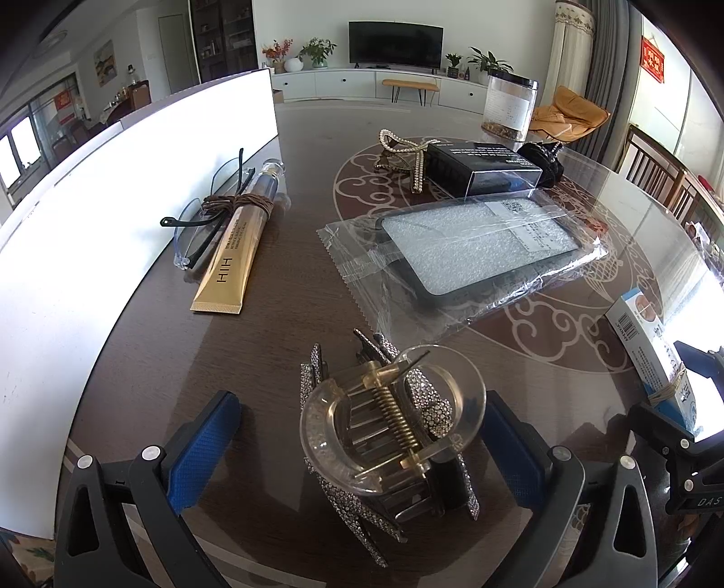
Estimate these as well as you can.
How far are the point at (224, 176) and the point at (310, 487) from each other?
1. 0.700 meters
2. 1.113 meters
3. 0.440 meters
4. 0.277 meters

4. 0.277 meters

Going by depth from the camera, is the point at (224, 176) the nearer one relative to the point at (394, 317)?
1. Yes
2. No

2. No

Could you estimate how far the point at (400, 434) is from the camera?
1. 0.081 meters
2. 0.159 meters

1. 0.081 meters

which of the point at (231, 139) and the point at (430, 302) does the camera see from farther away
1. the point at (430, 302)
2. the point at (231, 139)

2. the point at (231, 139)

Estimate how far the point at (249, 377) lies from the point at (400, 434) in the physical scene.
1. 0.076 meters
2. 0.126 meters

1. 0.076 meters

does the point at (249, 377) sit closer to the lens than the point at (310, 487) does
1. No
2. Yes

1. No

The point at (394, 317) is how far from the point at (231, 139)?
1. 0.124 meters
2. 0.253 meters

2. 0.253 meters

